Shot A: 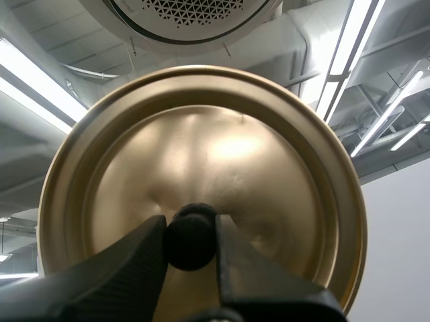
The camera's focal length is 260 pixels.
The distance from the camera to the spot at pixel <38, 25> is 2.003 meters.
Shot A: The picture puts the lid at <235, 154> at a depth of 0.149 meters.
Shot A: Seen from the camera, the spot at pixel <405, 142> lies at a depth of 4.666 meters.
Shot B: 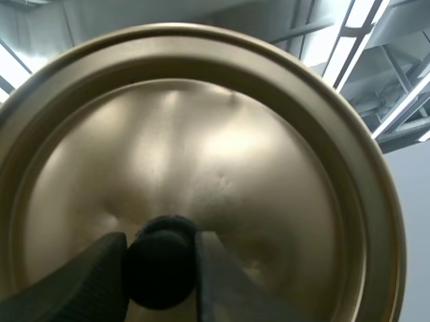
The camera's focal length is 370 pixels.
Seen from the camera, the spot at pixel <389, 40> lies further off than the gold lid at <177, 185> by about 2.262 meters.
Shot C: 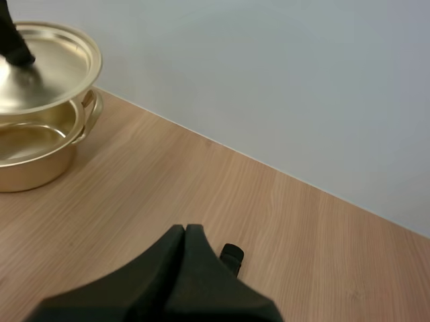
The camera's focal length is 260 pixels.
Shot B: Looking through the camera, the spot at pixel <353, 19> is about 1.923 meters away.
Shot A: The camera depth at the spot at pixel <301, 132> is 0.144 meters.
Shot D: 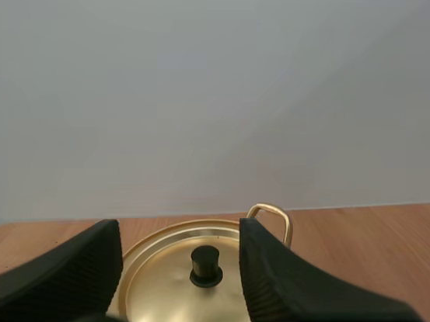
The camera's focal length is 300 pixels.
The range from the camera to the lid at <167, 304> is 0.234 meters.
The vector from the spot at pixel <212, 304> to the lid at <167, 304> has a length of 0.035 meters.
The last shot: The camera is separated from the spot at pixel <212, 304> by 0.230 meters.
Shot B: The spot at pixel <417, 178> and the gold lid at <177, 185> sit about 0.410 meters from each other.
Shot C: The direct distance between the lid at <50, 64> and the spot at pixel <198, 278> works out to 0.326 meters.
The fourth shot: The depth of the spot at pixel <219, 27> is 0.358 meters.
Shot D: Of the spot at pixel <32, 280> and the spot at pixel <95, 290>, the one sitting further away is the spot at pixel <95, 290>.
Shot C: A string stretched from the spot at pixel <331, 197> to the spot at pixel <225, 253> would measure 0.240 meters.
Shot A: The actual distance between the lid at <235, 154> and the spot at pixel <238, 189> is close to 0.019 meters.
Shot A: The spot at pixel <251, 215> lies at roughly 0.145 meters from the camera.
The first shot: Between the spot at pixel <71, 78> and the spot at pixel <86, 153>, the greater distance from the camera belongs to the spot at pixel <71, 78>.
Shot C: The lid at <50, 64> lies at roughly 0.294 meters from the camera.
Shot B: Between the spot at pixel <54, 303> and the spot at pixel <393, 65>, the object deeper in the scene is the spot at pixel <393, 65>.
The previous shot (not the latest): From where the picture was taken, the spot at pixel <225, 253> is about 0.310 meters away.
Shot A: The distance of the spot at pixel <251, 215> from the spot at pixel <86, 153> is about 0.098 meters.
